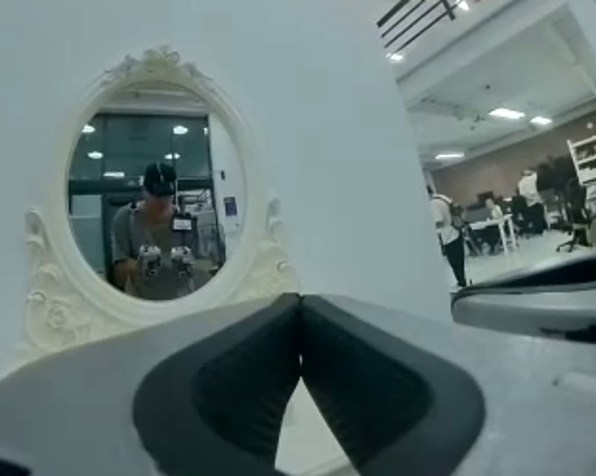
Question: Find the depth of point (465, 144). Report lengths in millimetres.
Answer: 4876mm

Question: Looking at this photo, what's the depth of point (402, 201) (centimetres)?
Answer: 109.0cm

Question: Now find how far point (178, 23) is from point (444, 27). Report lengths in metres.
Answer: 3.070m

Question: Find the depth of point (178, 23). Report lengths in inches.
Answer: 26.5in

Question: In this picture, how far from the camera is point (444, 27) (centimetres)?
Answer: 237.2cm

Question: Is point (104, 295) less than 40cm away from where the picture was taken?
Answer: No

